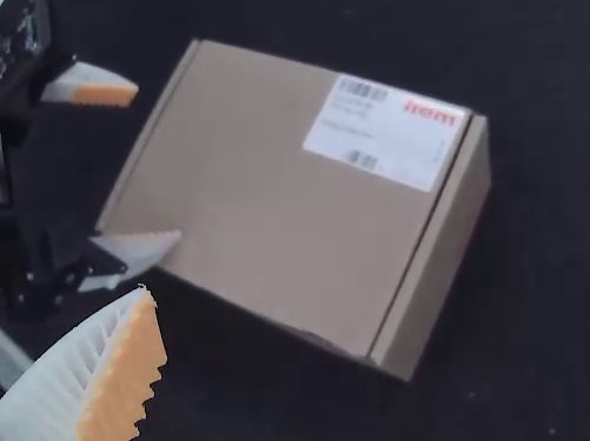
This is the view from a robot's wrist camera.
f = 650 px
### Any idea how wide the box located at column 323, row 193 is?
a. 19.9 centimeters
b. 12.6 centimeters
b

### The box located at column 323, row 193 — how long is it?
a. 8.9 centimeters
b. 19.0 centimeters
b

